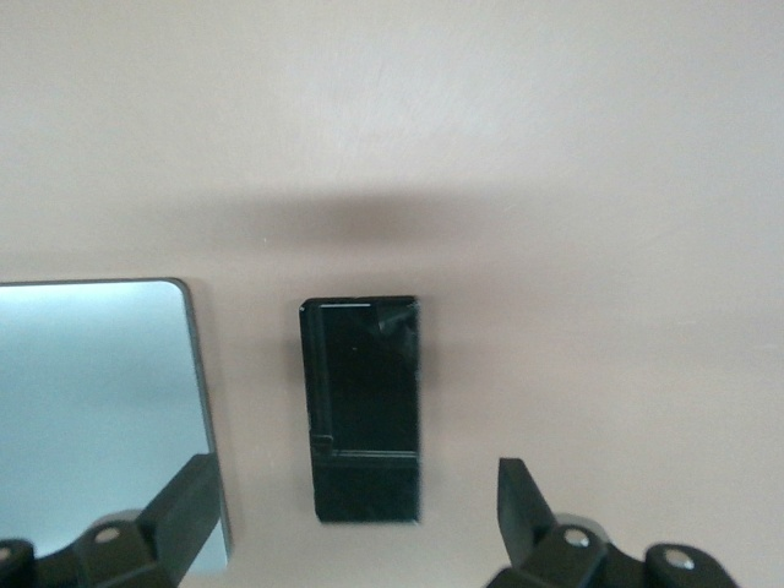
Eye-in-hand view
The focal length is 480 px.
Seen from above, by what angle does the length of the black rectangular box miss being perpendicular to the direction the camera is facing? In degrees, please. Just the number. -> 89
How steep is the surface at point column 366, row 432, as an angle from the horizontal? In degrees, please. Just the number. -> 2
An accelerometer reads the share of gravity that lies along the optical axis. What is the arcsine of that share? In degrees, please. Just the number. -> 75
